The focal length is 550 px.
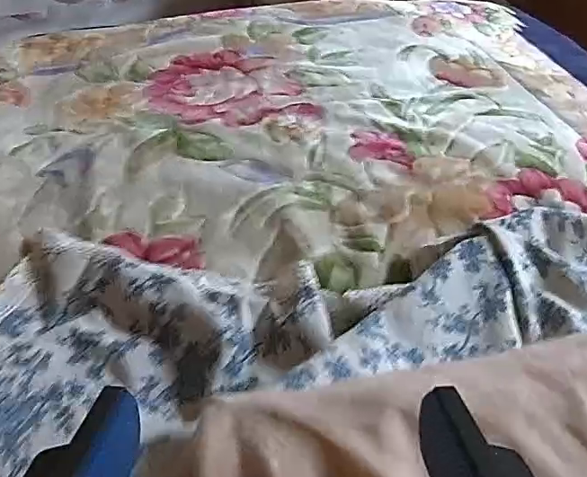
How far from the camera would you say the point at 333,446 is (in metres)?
0.171

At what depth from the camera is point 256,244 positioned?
0.604 m

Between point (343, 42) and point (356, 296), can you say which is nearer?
point (356, 296)

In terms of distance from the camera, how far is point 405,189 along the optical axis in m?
0.682

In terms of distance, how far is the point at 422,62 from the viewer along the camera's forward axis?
97.2 centimetres

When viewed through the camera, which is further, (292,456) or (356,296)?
(356,296)

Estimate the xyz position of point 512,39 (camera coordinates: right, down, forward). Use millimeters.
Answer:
(483, -442, 1103)

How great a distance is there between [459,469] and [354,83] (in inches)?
34.21

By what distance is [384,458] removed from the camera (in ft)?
0.553

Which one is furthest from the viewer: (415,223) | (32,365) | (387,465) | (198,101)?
(198,101)

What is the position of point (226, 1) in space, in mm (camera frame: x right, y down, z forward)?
(-214, -774, 1686)

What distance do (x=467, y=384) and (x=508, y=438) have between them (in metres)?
0.027

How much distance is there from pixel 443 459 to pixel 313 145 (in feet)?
2.227

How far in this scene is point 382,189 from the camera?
0.682 meters

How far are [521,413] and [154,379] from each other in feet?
1.113

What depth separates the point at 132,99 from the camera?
84.6 centimetres

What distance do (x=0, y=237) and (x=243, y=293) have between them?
302mm

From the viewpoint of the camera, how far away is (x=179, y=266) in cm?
57.5

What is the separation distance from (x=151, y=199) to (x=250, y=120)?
8.49 inches

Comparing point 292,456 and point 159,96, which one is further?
point 159,96

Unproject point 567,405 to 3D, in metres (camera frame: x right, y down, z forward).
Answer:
(0.104, 0.062, 0.185)

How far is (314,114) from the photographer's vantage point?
816mm

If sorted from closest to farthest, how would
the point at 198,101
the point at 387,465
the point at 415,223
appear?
the point at 387,465 < the point at 415,223 < the point at 198,101
